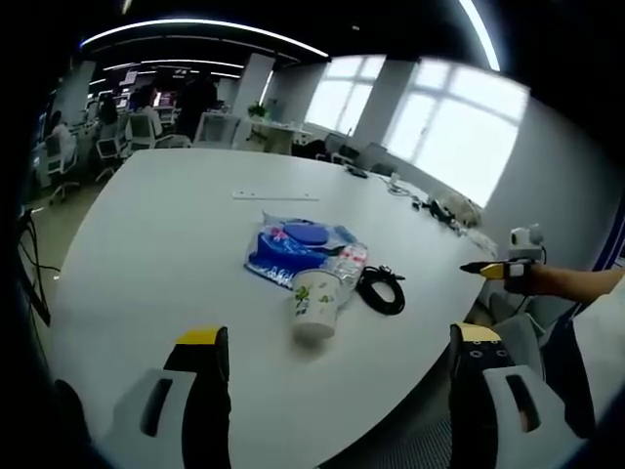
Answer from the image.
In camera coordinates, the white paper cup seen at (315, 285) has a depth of 27 cm.
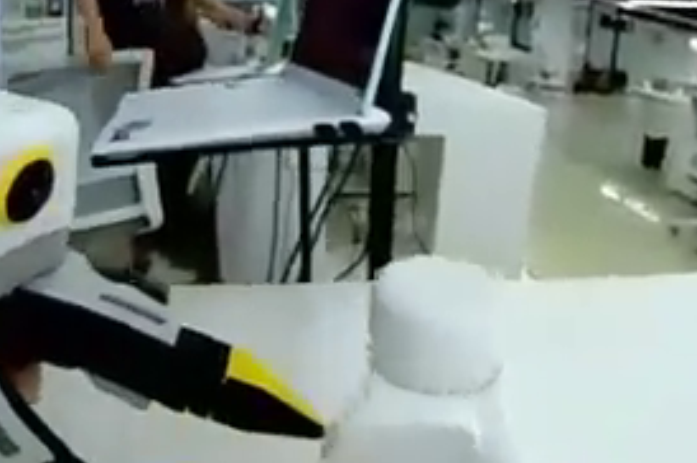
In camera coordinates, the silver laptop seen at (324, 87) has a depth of 57 cm.
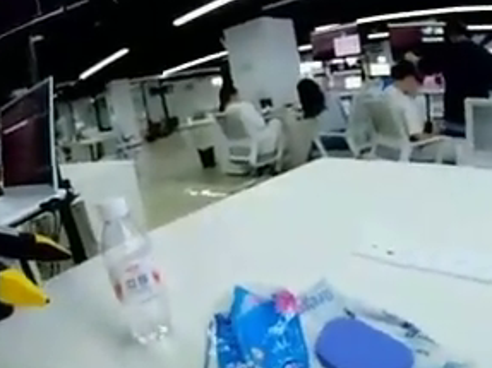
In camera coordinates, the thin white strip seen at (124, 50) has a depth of 496 cm.
